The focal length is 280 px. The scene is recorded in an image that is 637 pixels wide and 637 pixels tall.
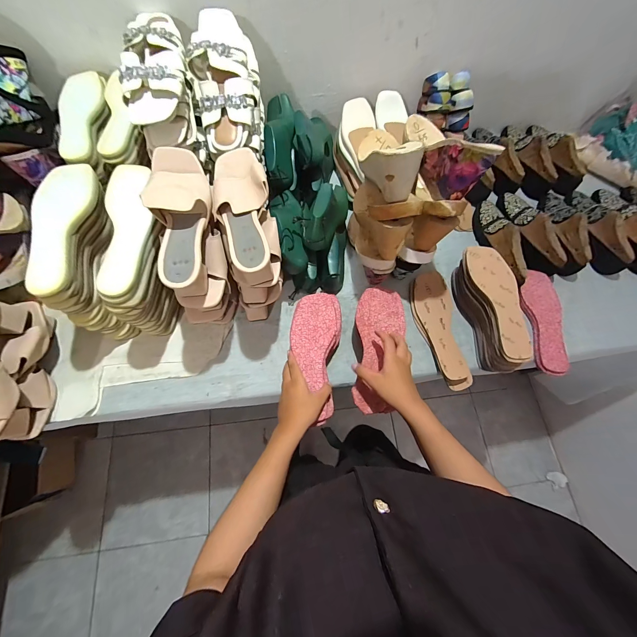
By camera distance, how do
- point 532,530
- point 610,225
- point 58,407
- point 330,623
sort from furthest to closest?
point 610,225 > point 58,407 > point 532,530 > point 330,623

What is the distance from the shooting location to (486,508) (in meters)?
0.242

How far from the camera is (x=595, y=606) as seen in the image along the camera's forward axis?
0.179 m

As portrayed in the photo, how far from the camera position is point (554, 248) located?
647 millimetres

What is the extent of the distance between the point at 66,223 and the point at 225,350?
1.089ft

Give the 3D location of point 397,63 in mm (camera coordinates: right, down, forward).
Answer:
(182, -585, 651)

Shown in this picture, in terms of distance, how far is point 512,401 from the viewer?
1306 mm

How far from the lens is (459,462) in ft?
1.268

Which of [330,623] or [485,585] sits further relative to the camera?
[485,585]

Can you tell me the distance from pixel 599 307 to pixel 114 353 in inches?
44.01

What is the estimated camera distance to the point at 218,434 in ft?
4.040

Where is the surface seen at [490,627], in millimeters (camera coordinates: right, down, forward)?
(104, 187, 171)

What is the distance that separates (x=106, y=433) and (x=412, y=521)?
4.573ft

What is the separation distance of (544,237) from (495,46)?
1.953 feet

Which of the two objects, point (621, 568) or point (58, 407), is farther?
point (58, 407)

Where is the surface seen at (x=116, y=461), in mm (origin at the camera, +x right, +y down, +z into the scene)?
(-839, 594, 1177)

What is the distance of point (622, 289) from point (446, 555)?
84.3 centimetres

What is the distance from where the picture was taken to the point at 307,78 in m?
0.664

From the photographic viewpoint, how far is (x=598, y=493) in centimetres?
94.5

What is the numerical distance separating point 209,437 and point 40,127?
43.81 inches

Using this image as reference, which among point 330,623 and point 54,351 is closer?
point 330,623

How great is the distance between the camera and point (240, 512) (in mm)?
356

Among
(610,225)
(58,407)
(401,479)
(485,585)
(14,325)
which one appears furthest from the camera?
(610,225)
